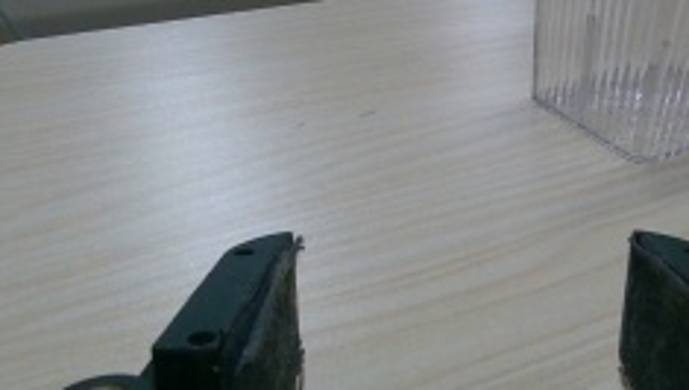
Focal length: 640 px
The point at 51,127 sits 32.2 cm from the camera.
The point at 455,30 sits 41.3 cm from the camera.
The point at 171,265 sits 21.8 cm from the camera.
